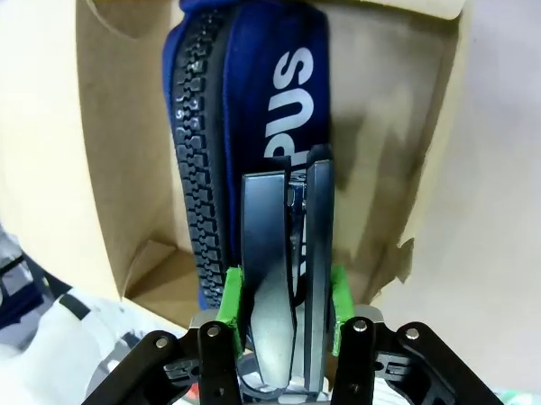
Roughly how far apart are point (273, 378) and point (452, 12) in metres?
0.165

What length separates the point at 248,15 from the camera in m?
0.124

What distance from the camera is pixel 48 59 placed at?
0.507ft

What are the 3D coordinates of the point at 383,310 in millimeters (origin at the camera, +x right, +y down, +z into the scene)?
(96, 91, 256)

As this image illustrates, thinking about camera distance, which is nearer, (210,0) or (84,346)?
(210,0)

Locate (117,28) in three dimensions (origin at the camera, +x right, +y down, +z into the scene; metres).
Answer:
(-0.090, -0.104, 0.161)

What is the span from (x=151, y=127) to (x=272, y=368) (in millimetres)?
183

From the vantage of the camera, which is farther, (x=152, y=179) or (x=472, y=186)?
(x=152, y=179)

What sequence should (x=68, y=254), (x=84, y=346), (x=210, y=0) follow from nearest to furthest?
1. (x=210, y=0)
2. (x=68, y=254)
3. (x=84, y=346)

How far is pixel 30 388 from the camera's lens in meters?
0.269

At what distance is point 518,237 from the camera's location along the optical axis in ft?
0.599

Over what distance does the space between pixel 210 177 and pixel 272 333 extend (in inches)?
2.83

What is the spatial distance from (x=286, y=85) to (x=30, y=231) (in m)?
0.265

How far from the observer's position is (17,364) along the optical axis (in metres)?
0.288

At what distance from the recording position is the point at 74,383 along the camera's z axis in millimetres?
329

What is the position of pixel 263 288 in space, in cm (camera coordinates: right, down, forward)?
(-0.3, 3.4, 12.6)

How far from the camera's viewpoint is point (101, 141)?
0.611 feet

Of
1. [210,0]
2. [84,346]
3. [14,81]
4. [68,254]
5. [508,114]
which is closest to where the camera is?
[210,0]

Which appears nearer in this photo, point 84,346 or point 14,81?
point 14,81

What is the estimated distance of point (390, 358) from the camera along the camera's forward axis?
90mm

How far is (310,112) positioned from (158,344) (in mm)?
147

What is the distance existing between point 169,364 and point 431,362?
0.079 meters

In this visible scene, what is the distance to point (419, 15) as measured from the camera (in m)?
0.150
